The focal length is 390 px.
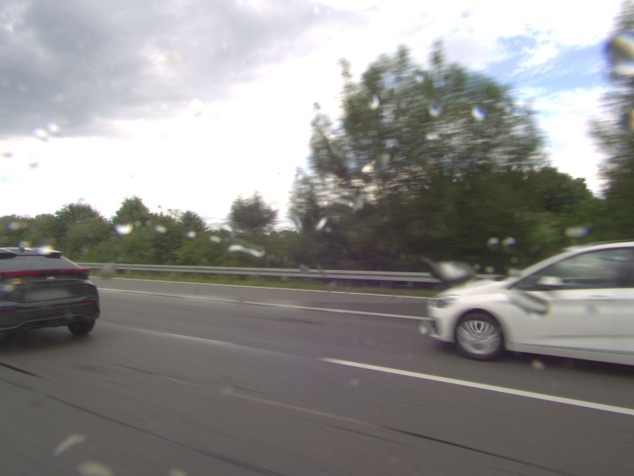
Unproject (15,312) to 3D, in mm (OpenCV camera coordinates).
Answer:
(-3738, 880, 4895)

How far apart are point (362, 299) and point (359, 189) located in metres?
7.91

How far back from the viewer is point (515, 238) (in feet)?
51.4

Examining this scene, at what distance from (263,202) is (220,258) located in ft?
16.1

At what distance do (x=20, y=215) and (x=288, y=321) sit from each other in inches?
3094

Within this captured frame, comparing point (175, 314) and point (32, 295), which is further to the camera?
point (175, 314)

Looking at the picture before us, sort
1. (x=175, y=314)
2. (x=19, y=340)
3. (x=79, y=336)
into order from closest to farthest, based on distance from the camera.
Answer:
(x=19, y=340) < (x=79, y=336) < (x=175, y=314)

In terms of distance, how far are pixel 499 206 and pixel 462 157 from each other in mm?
2682

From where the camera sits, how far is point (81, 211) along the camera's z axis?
61183mm

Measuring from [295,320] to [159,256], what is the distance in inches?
835

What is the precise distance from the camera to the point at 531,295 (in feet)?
16.5

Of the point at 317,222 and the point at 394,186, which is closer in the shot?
the point at 394,186

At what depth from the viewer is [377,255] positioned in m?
17.0

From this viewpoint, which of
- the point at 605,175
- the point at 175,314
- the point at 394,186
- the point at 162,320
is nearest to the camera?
the point at 162,320

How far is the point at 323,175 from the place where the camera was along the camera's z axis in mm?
16533

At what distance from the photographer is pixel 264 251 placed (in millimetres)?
21407

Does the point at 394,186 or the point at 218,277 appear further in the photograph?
the point at 218,277

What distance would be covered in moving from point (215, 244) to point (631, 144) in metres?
19.8

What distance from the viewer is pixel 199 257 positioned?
2360 cm

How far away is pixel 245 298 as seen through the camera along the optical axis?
12.4m

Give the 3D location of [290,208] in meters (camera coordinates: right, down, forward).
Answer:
(-1.28, -1.38, 19.13)

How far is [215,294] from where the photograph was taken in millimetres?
13377

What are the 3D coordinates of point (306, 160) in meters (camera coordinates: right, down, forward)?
(-0.47, -3.28, 17.40)
